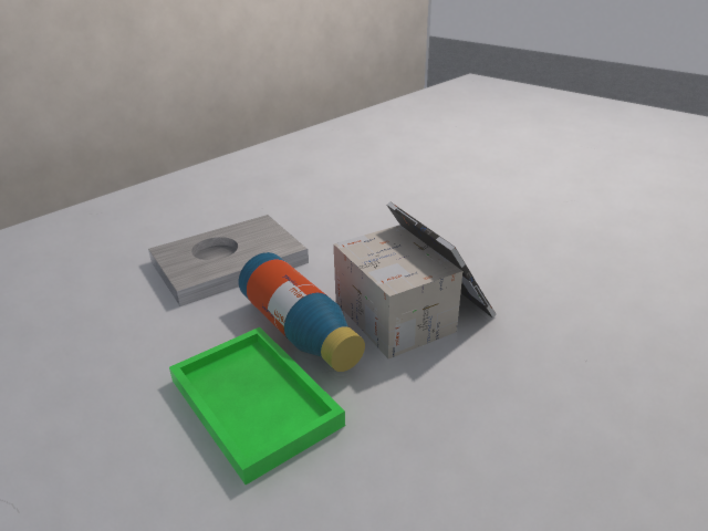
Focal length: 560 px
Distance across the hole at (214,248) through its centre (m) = 0.04 meters
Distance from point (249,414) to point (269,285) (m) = 0.11 meters
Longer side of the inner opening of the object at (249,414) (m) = 0.10 meters
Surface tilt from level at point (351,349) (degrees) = 90 degrees
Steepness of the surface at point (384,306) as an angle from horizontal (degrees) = 90 degrees
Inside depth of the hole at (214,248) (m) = 0.01 meters
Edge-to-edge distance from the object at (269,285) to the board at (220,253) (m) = 0.03 meters
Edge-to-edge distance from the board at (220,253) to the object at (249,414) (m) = 0.08 meters
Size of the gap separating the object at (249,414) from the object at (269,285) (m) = 0.01 meters
